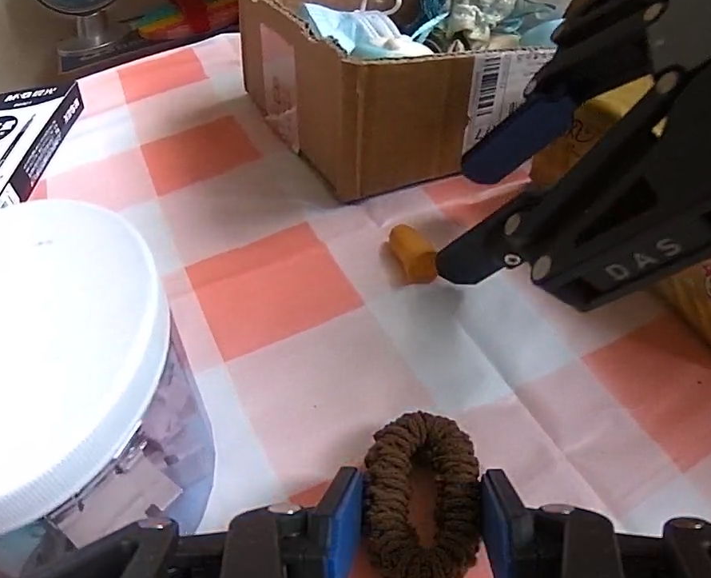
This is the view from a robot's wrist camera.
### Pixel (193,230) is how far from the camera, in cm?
Depth: 25.5 centimeters.

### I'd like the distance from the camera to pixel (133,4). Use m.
About 1.045 meters from the camera.

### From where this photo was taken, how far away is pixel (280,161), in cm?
Somewhere near 29.1 centimeters.

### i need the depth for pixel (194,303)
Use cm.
The camera is 22.4 centimeters from pixel (194,303).

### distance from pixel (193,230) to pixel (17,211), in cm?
I get 10.4 centimeters.

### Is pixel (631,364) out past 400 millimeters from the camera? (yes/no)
No.

